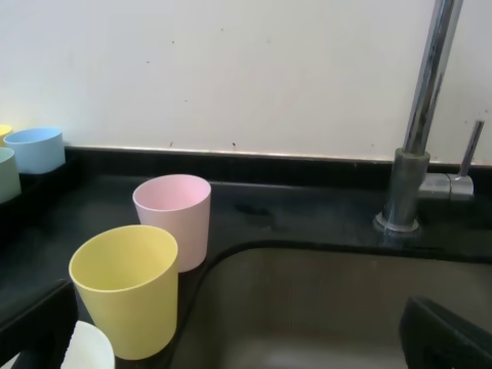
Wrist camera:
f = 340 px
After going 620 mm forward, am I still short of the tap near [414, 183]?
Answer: no
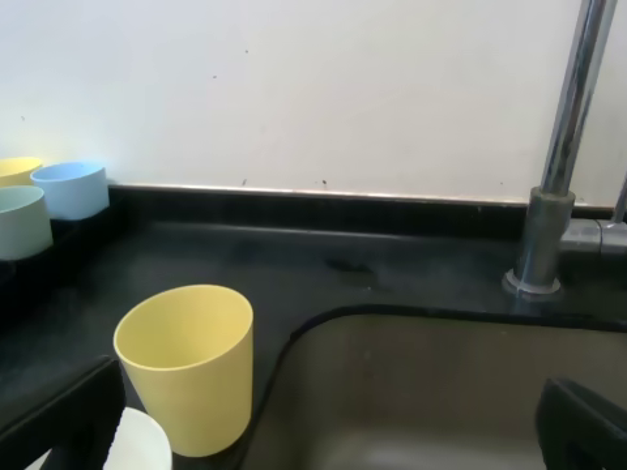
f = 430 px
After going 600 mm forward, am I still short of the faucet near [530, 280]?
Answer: no
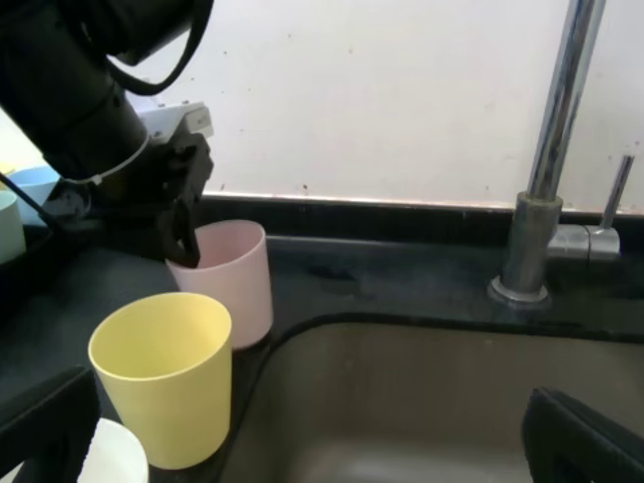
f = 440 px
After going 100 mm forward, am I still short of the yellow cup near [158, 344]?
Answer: yes
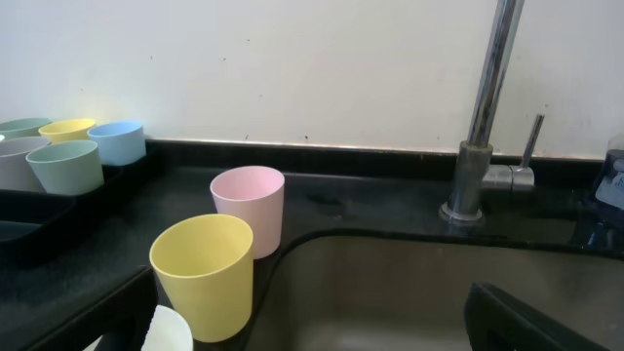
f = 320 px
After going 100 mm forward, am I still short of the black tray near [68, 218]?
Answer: yes
